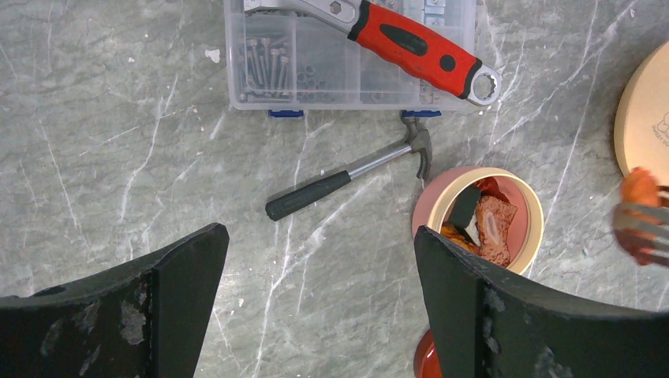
Please report the distance between the lens and the spot at (219, 39).
=> Somewhere near 28 cm.
Depth reading at the spot at (540, 185)?
=> It's 37 cm away.
How far from the camera would you say the spot at (349, 201) is?
=> Roughly 33 cm.
Say how far the spot at (540, 185) is from the spot at (219, 39).
=> Straight line: 36 cm.
Ranking the spot at (431, 53) and the spot at (300, 329) by distance from the camera, which comes out farther?
=> The spot at (300, 329) is the farther one.
How far away from the viewer does the spot at (33, 34) sit?
=> It's about 25 cm away.
what is distance of the spot at (18, 68) to the camera
=> I'd say 26 cm.
